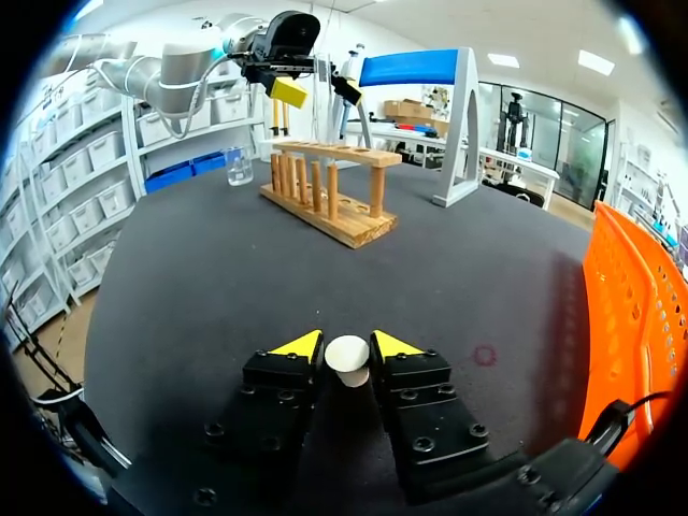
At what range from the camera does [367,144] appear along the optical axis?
0.546 m

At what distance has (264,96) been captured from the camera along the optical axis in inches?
58.27

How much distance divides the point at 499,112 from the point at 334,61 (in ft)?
14.439

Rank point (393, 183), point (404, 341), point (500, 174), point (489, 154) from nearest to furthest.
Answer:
point (404, 341) → point (393, 183) → point (489, 154) → point (500, 174)

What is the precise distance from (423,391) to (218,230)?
0.286m

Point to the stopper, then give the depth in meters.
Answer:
[347,360], 0.093 meters

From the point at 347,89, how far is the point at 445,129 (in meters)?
3.384

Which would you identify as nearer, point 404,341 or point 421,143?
point 404,341

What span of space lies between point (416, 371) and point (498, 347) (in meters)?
0.092

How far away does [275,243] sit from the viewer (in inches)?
9.10

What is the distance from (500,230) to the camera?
9.90 inches

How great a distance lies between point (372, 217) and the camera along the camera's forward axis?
248mm

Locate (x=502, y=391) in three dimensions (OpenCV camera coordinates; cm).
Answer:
(9.0, 8.2, 9.0)

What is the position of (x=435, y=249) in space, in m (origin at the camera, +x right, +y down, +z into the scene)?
(0.088, -0.001, 0.217)

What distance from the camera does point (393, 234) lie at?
24.3cm

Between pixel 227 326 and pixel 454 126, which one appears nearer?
pixel 227 326

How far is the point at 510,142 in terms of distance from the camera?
2.138 meters

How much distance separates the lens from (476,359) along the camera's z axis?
11.3 centimetres
